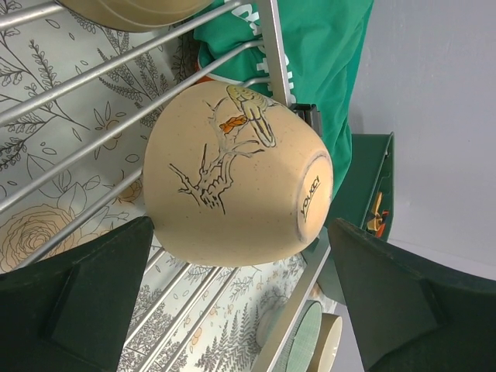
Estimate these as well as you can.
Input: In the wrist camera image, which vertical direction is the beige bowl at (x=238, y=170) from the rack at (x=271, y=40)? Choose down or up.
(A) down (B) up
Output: (A) down
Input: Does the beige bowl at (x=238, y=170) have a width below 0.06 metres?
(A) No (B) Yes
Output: (A) No
